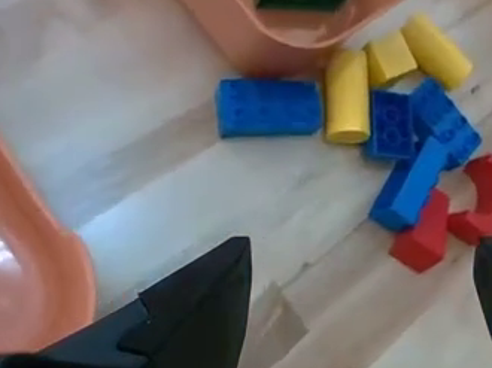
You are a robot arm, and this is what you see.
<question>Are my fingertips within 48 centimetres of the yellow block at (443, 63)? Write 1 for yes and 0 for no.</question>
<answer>1</answer>
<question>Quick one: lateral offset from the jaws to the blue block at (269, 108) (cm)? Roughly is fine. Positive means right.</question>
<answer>-4</answer>
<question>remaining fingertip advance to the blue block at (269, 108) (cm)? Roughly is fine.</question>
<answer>20</answer>
